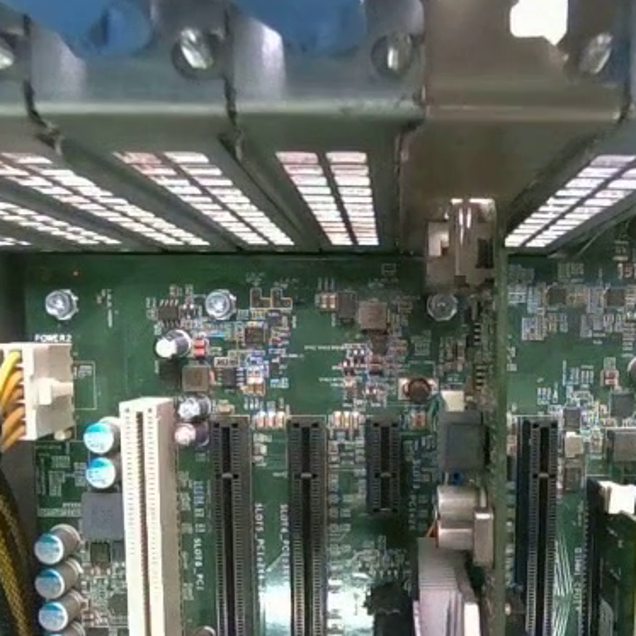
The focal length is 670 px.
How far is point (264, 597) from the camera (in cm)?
18.3
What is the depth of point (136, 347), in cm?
17.7
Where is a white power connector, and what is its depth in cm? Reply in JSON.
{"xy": [45, 363], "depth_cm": 16.1}
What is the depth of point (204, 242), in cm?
15.8
